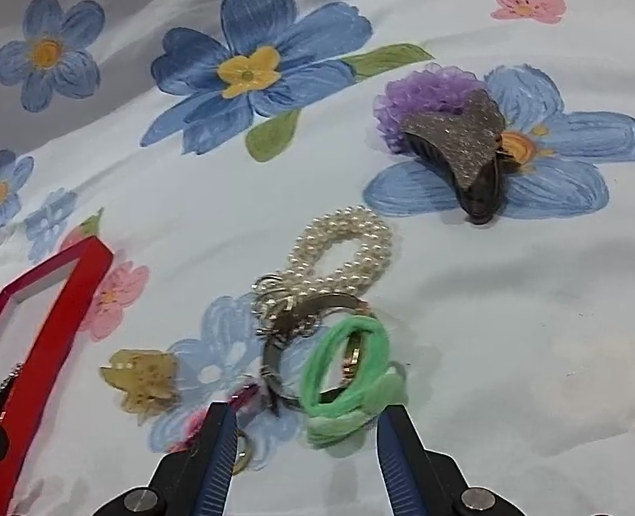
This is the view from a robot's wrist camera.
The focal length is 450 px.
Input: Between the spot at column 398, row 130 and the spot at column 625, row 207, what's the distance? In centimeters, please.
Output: 14.7 cm.
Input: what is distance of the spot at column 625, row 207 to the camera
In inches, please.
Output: 7.0 in.
